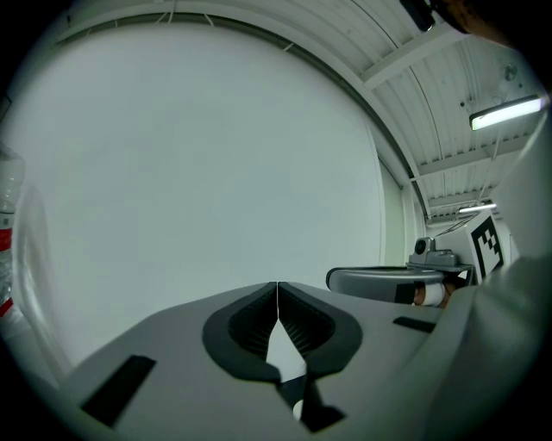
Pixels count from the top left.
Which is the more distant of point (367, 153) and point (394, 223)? point (394, 223)
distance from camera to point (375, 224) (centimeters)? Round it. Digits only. 68
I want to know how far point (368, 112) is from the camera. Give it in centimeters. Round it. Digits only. 110
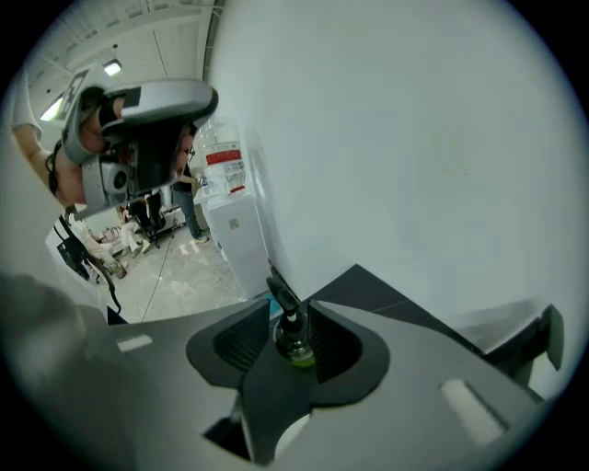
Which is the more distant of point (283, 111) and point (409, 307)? point (283, 111)
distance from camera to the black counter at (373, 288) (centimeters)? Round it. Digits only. 33
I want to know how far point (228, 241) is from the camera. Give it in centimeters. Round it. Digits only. 86
